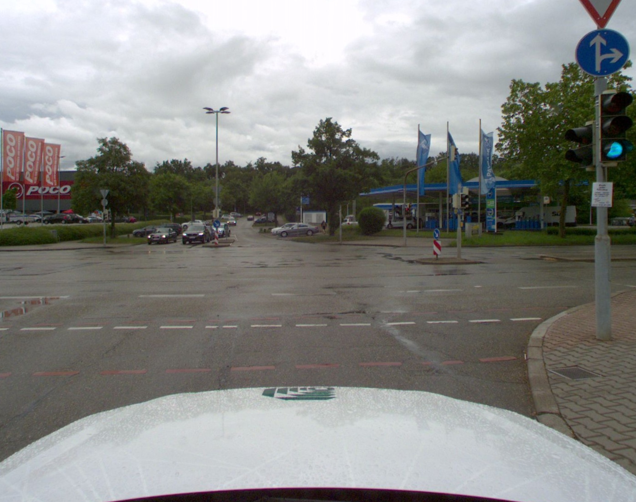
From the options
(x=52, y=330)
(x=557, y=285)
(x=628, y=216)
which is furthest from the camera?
(x=628, y=216)

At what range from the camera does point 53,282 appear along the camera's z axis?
1221cm

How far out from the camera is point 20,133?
33485mm

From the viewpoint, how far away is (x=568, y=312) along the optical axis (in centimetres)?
772

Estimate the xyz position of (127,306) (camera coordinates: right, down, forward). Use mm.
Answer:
(-3804, 1078, 8612)

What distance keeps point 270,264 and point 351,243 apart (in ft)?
56.8

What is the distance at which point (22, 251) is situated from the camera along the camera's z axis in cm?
2962

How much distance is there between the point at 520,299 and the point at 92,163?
38.5m

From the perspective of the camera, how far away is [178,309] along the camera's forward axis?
8.29 meters

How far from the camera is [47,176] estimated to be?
39.2m

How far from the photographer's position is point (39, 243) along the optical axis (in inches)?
1366

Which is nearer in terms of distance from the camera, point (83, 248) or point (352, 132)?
point (83, 248)

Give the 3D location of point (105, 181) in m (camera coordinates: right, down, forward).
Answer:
(-18.49, -5.92, 36.64)

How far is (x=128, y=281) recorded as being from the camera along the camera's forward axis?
1231cm

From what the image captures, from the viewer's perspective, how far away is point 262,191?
6392 cm

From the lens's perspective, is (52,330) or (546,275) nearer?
(52,330)

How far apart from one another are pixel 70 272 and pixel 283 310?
34.6 ft

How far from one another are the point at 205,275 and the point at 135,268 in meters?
3.94

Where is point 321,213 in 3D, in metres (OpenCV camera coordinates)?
(0.34, -6.86, 79.51)

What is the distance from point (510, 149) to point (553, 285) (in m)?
24.6

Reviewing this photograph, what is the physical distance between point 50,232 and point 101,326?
117 ft

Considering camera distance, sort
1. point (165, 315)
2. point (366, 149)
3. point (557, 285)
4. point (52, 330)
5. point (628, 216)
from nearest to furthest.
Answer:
point (52, 330), point (165, 315), point (557, 285), point (366, 149), point (628, 216)

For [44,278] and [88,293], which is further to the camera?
[44,278]
